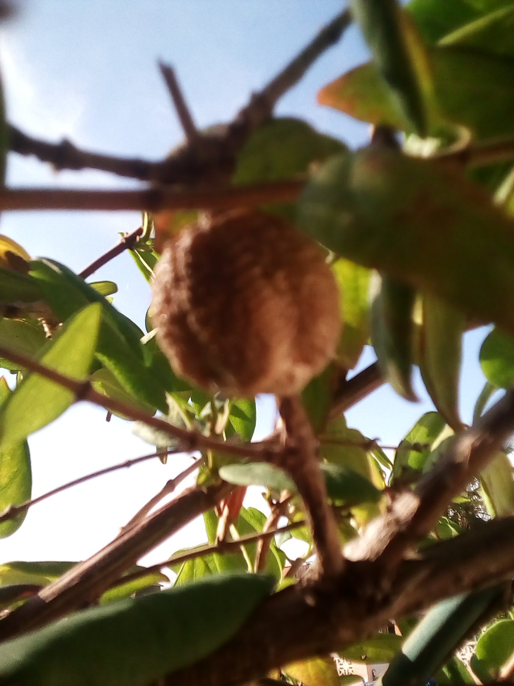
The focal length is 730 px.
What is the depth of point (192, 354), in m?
0.105
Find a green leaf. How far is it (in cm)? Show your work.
Position in the image: (282, 482)
Edge pixels: (219, 470), (380, 492)
Size in the image = √((380 - 219)² + (492 - 470)²) = 162 px
Physical size ≈ 2.7 cm
Distance from the camera = focal length · physical size / size in the image = 730 · 2.7 / 162 = 12.2 cm
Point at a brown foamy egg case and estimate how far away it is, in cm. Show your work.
Position in the image: (245, 305)
Edge pixels: (167, 242), (324, 368)
Size in the image = √((324 - 167)² + (368 - 242)²) = 201 px
Physical size ≈ 2.8 cm
Distance from the camera = focal length · physical size / size in the image = 730 · 2.8 / 201 = 10.2 cm
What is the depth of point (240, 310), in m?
0.100
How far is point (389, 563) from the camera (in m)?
0.118
